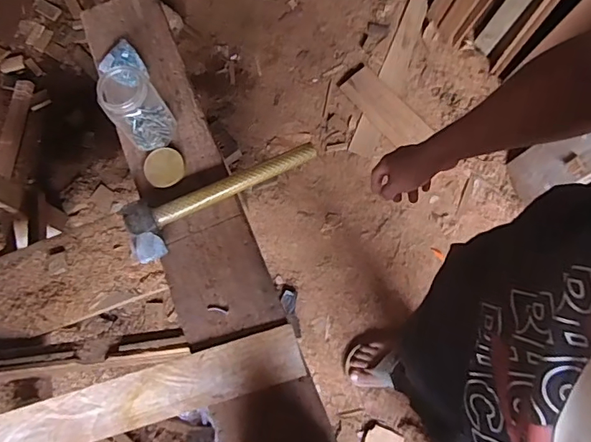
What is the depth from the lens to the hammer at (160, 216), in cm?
71.3
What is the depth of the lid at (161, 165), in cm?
74.9
